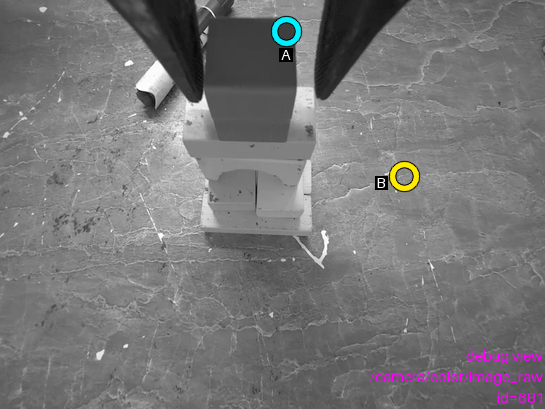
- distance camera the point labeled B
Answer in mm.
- around 185 mm
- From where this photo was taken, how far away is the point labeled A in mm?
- around 81 mm
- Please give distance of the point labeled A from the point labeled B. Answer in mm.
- around 147 mm
